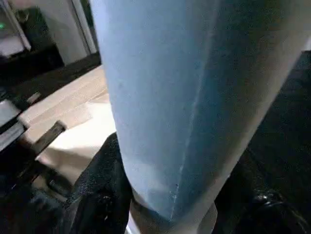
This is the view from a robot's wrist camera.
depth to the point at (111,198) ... 66mm
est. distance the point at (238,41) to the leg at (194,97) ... 14mm
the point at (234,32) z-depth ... 34mm
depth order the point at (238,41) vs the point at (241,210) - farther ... the point at (241,210)
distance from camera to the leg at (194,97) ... 42mm
